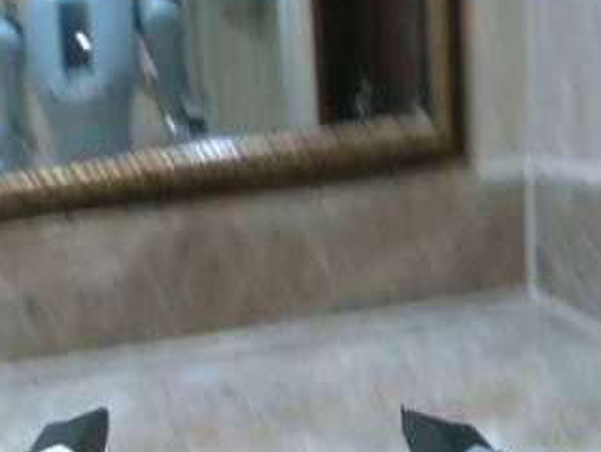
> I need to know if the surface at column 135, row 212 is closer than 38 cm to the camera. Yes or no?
No.
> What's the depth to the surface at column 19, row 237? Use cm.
Approximately 69.1 cm.
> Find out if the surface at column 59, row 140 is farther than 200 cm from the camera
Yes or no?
No.
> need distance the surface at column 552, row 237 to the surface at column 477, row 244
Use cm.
I'd say 8.5 cm.
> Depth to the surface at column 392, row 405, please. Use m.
That's 0.565 m.
